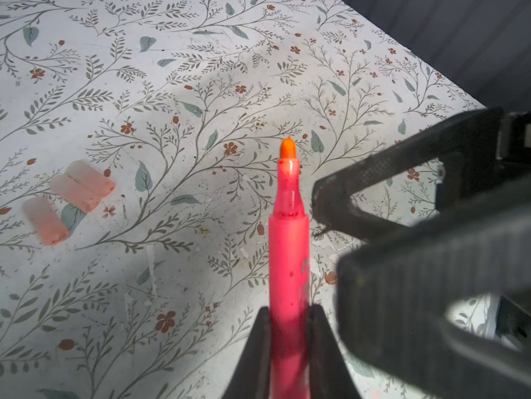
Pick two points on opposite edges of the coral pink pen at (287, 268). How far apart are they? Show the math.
Physical size ≈ 1.4 cm
Endpoints: (269, 268), (308, 268)
Size in the image = 308 - 269 = 39 px
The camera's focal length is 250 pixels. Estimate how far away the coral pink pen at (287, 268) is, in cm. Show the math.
Distance from the camera = focal length * physical size / size in the image = 250 * 1.4 / 39 = 9.0 cm
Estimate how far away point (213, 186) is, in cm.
25.2
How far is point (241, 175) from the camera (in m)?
0.266
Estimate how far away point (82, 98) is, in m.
0.262
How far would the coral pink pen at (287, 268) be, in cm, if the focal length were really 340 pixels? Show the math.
Distance from the camera = focal length * physical size / size in the image = 340 * 1.4 / 39 = 12.2 cm
